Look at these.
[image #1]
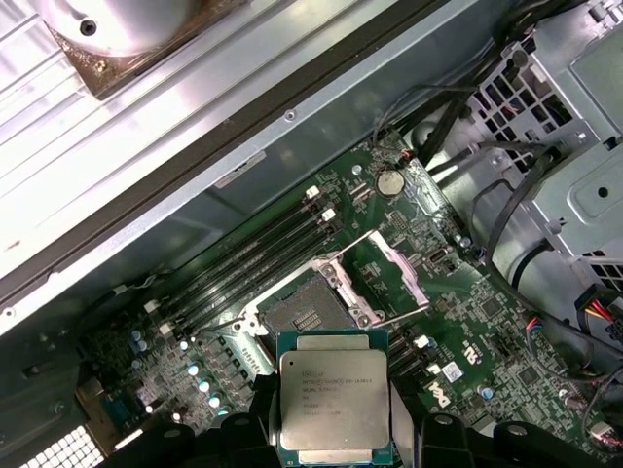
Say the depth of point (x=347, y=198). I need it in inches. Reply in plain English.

The camera is 11.9 inches from point (x=347, y=198).

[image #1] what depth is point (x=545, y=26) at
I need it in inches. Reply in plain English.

Maybe 8.9 inches.

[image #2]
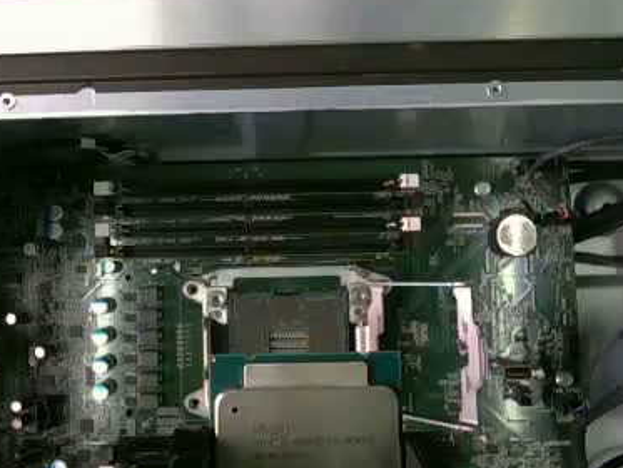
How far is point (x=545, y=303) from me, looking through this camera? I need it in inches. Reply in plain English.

Point (x=545, y=303) sits about 13.3 inches away.

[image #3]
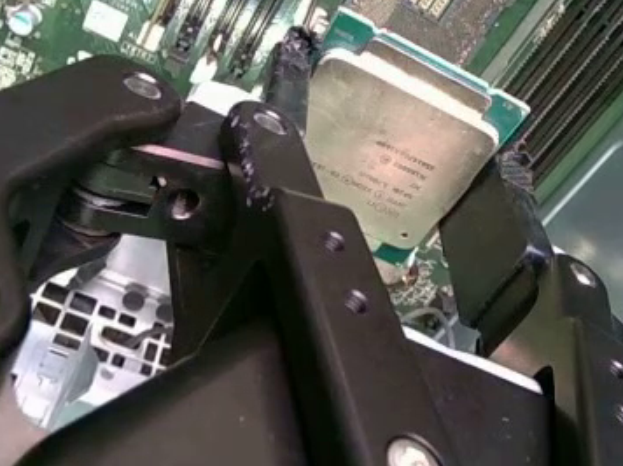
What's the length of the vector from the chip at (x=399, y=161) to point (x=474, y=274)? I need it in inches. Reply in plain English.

Roughly 1.3 inches.

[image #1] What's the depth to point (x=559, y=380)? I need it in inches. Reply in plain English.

It's roughly 11.4 inches from the lens.

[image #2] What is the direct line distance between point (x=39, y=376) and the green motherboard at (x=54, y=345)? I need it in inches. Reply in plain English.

approx 0.7 inches

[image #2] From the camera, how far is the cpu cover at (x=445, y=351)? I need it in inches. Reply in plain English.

Roughly 13.1 inches from the viewpoint.

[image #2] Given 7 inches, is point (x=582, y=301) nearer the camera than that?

no

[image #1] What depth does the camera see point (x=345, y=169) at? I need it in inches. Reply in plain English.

I'd estimate 11.9 inches.

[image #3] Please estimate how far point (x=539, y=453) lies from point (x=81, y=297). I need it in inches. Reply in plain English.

The distance is about 10.9 inches.

